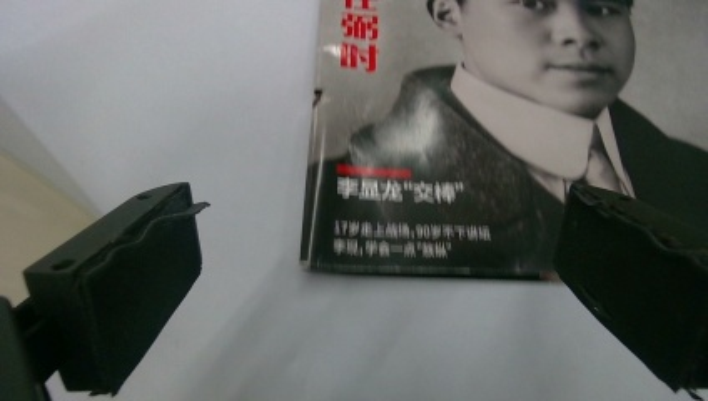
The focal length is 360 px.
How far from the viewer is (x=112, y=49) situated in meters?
0.180

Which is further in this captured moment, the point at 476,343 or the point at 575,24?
the point at 575,24

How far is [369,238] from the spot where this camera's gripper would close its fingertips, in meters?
0.031

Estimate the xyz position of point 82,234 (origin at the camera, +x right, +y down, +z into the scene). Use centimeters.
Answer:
(-4.7, 0.6, 6.2)

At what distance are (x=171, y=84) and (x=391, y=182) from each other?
0.115 m

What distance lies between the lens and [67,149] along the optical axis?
15.8cm

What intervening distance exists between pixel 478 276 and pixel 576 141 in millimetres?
78

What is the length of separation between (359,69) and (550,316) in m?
0.132

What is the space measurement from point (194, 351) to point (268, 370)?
27 mm

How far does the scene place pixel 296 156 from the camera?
0.156 m

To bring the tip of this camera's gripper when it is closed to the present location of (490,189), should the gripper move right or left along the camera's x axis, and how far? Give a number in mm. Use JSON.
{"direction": "right", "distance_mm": 45}

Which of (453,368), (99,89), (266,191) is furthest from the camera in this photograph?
(99,89)

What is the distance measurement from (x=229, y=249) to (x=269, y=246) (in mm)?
16

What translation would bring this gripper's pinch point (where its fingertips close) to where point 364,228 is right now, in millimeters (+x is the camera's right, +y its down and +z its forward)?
(-6, 9, 30)

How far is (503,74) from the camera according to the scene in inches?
6.75

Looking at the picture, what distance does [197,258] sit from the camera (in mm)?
85

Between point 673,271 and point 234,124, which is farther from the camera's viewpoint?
point 234,124

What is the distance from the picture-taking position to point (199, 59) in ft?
0.581

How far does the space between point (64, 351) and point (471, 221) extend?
126 mm

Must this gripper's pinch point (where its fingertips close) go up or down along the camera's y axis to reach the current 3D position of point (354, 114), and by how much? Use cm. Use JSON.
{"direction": "up", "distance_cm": 4.1}

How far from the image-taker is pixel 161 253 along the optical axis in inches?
2.79

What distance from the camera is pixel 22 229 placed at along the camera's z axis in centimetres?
14.4

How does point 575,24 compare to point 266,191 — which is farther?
point 575,24

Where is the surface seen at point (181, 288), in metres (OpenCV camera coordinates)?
(-0.038, 0.019, 0.079)

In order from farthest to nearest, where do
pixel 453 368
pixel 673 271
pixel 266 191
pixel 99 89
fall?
pixel 99 89, pixel 266 191, pixel 453 368, pixel 673 271

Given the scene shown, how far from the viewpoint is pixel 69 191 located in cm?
15.0

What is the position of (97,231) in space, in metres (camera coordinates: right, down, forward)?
(-0.045, 0.005, 0.063)
